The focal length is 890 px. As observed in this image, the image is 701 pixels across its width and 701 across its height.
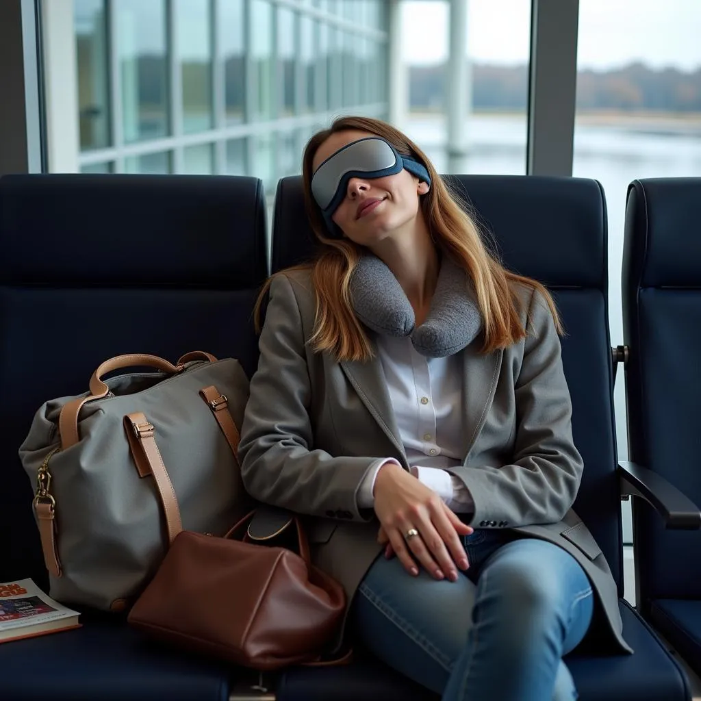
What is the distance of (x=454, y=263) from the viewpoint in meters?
1.61

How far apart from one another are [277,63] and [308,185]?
561 cm

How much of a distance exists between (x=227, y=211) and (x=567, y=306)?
69 cm

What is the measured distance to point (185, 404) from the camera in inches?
59.9

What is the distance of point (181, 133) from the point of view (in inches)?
191

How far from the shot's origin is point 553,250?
5.66ft

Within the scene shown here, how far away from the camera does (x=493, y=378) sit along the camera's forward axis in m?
1.53

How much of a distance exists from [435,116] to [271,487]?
1298 centimetres

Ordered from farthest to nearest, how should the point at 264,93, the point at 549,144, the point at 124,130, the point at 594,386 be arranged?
the point at 264,93 > the point at 124,130 > the point at 549,144 > the point at 594,386

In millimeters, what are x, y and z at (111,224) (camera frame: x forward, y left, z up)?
(1743, 469, 247)

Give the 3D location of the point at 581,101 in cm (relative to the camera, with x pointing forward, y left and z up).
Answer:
(212, -55, 59)

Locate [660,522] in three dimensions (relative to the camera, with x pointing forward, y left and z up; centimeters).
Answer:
(161, -56, -31)

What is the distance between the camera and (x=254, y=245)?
5.71 feet

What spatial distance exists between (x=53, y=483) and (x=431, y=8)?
1096cm

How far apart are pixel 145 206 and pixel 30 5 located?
69cm

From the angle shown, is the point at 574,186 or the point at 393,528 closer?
the point at 393,528

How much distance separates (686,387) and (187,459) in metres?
0.93

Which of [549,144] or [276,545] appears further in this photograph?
[549,144]

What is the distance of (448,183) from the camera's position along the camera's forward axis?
5.65 ft

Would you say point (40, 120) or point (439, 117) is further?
point (439, 117)

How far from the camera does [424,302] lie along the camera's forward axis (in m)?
1.64

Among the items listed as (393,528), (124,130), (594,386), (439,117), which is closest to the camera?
(393,528)

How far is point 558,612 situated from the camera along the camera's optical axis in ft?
3.92
